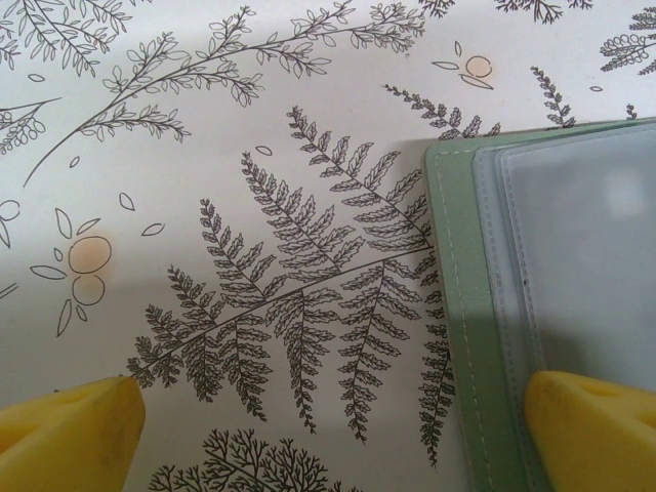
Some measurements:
Q: Find the distance between the card holder @ <459, 308> and the camera.
A. 66 millimeters
B. 44 millimeters
C. 99 millimeters
A: C.
Q: Report the depth value at the spot at <555, 340>.
A. 369 millimeters
B. 95 millimeters
C. 149 millimeters
D. 235 millimeters
A: B.
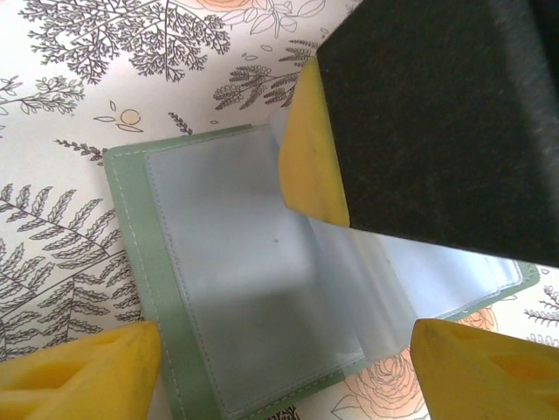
Q: Find the distance between the spot at <80, 276> and the camera.
A. 60 millimeters
B. 116 millimeters
C. 31 millimeters
A: B.
Q: Report the depth value at the card holder @ <227, 262>.
A. 47 millimeters
B. 29 millimeters
C. 77 millimeters
D. 125 millimeters
A: D.
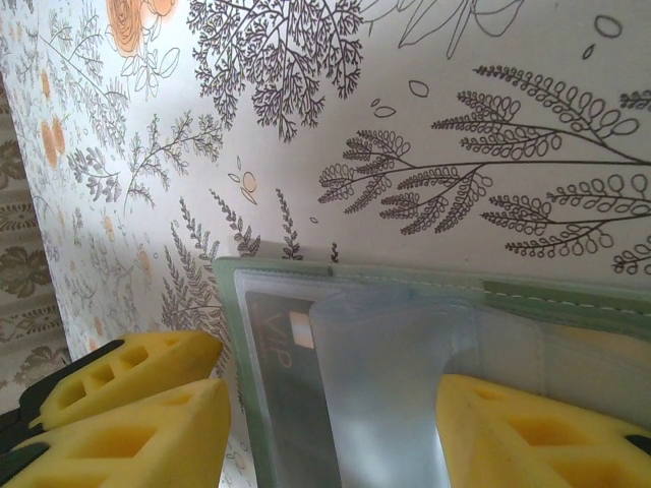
Q: Find the distance between the spot at <174, 277> and the camera.
A. 101 millimeters
B. 205 millimeters
A: B.
Q: Report the depth value at the spot at <38, 351>.
A. 942 millimeters
B. 307 millimeters
C. 537 millimeters
A: C.
